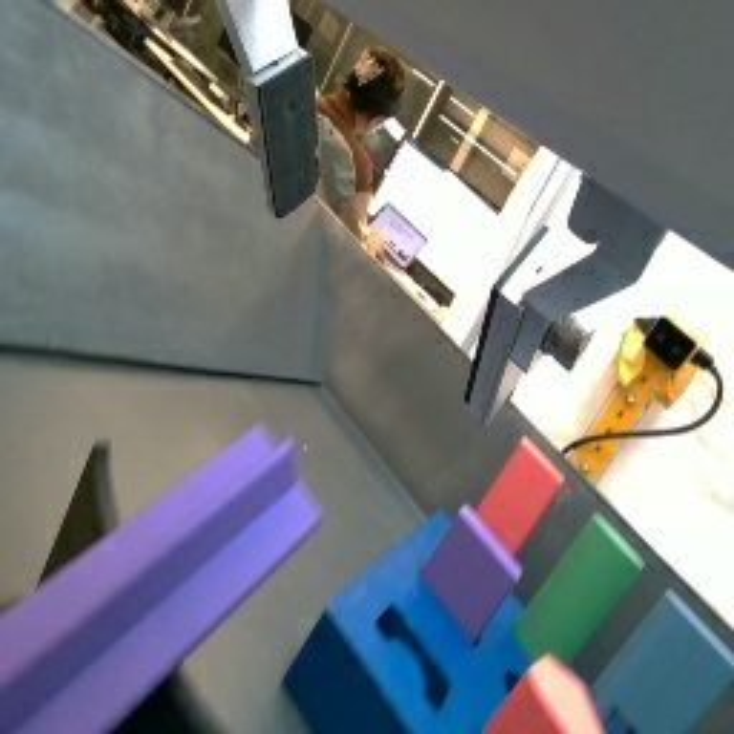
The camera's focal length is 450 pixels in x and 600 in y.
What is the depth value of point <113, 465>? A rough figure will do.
29 cm
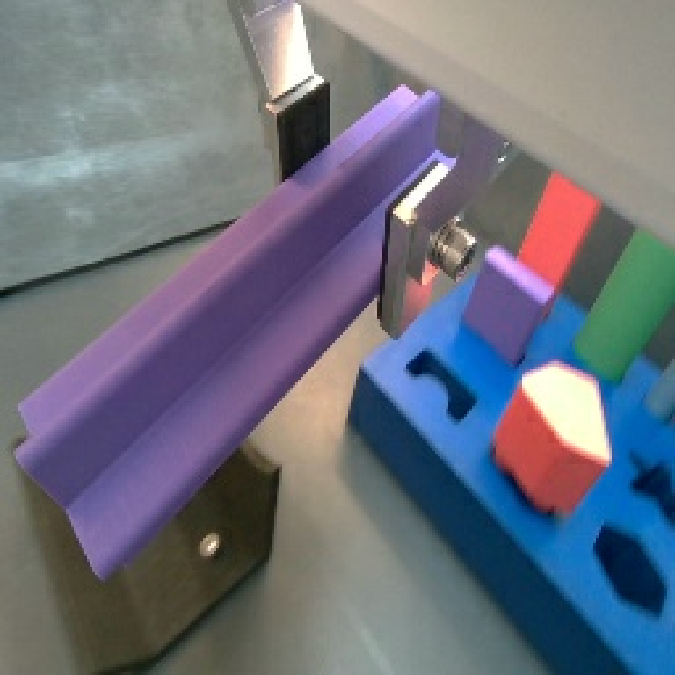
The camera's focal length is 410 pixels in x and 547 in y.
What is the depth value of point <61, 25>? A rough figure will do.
38 cm
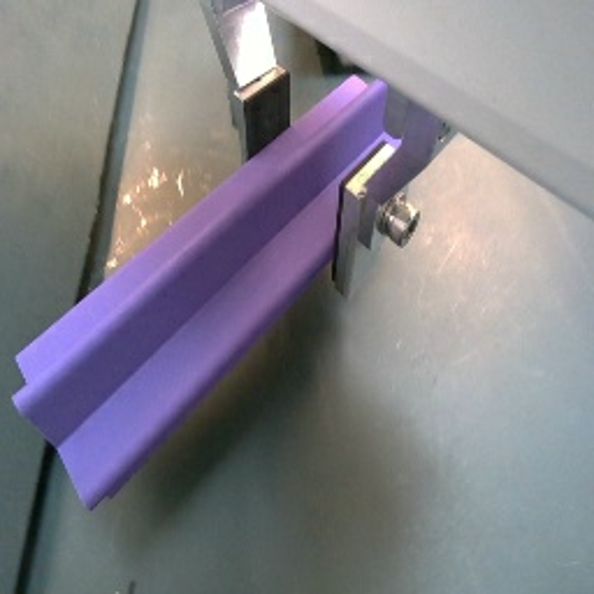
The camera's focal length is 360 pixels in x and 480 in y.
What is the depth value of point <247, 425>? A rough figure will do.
15 cm
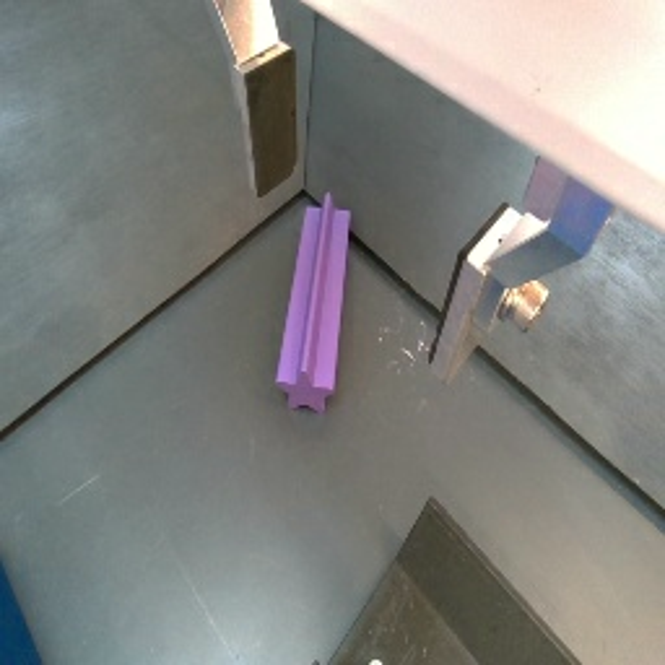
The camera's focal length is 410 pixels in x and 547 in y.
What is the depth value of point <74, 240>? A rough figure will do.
32 cm
